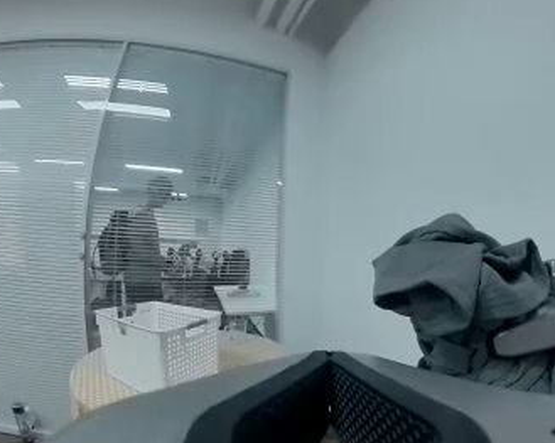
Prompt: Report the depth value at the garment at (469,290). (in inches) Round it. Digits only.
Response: 5

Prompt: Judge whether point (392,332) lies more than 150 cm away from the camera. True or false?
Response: False.

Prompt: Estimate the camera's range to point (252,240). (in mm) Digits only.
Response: 1505

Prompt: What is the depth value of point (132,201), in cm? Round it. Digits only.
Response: 133

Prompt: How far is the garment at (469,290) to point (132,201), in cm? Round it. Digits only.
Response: 151

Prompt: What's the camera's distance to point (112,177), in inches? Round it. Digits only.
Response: 51

